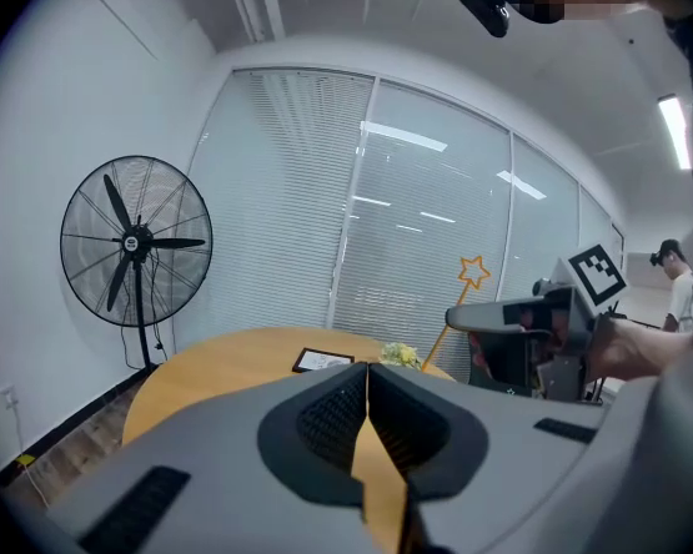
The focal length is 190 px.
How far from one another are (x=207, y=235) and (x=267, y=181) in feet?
1.437

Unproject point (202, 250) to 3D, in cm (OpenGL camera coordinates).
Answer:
(-73.4, 13.2, -84.5)

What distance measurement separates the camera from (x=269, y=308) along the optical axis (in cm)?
104.9

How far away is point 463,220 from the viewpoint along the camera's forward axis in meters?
1.011

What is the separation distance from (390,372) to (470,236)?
4.037 ft

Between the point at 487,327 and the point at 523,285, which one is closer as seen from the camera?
the point at 487,327

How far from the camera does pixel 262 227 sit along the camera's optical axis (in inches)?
39.49

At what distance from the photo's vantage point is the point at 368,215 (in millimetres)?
1007

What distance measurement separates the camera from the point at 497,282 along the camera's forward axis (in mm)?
1051

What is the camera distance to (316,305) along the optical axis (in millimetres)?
1053

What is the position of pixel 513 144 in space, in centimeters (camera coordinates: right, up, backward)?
(129.2, 105.5, -95.4)

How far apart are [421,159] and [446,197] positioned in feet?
0.933

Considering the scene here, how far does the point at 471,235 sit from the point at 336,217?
84.1 cm

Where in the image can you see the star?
(473, 270)

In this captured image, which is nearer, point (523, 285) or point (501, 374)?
point (501, 374)

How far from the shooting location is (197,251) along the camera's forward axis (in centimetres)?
83.2

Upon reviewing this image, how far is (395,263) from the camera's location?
1033 mm
